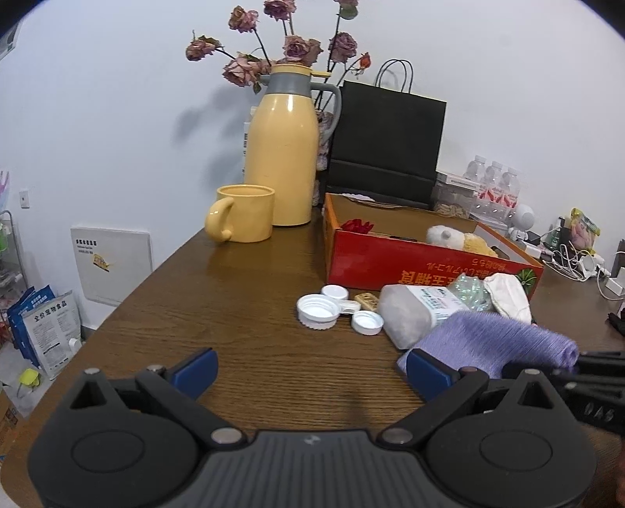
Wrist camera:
Depth of the spot at column 477, row 306 from the viewer, in metres? Round it.
about 0.27 m
What's the depth to the spot at column 112, row 134, in metres? Round it.
about 0.69 m
What's the camera depth reading for the spot at column 284, row 63, in metres? Round it.
about 0.45 m
